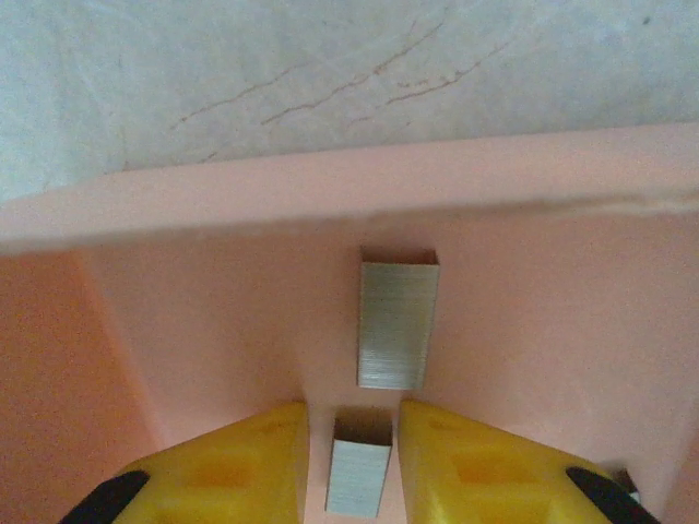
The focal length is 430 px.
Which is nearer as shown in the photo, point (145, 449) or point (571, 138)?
point (571, 138)

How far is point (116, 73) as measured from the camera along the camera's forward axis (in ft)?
0.204

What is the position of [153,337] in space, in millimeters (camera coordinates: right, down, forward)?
(-39, 15, 86)

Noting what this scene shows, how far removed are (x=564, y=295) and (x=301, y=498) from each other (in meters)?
0.062

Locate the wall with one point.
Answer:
(328, 186)

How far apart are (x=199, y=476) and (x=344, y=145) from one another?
2.21 inches

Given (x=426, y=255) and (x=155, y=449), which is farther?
(x=155, y=449)

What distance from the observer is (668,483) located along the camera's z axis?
98mm

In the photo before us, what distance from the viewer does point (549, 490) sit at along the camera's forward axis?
0.057m

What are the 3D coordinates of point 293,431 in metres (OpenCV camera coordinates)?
(-0.009, 0.030, 0.076)

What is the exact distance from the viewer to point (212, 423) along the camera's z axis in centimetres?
9.8

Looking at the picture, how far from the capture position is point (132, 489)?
59 mm

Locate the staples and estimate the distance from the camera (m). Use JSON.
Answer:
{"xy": [359, 481], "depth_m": 0.096}

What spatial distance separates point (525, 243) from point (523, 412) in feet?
0.132

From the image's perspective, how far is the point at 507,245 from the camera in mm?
72

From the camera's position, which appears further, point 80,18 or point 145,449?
point 145,449

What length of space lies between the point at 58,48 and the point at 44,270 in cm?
3.5

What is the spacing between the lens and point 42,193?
0.225ft

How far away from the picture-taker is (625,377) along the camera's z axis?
0.084 meters
